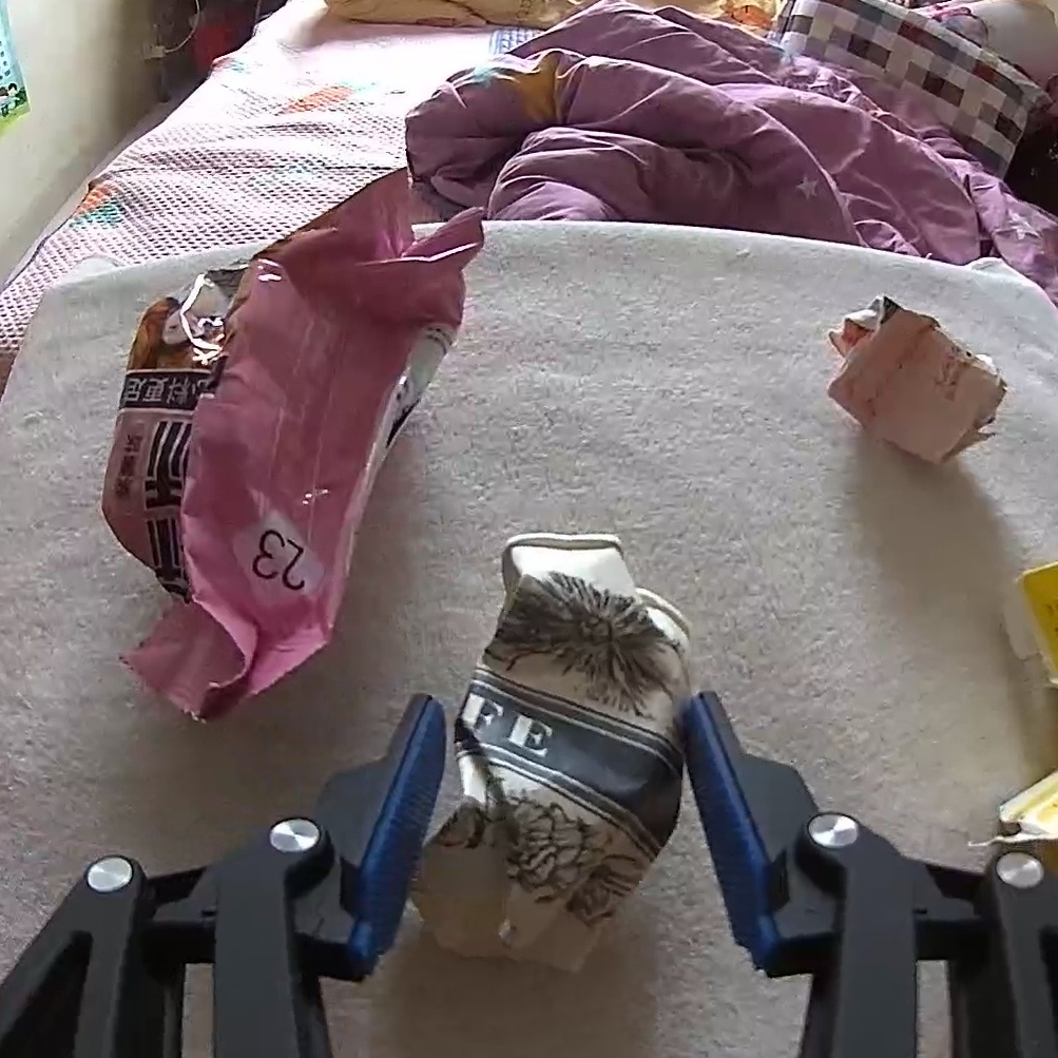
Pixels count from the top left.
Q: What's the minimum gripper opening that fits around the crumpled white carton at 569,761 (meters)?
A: My estimate is 0.041 meters.
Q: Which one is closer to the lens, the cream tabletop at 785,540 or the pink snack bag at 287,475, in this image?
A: Should be the pink snack bag.
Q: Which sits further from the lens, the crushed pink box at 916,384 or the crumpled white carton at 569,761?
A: The crushed pink box lies farther out.
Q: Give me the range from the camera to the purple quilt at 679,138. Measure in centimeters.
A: The depth is 61.2 centimeters.
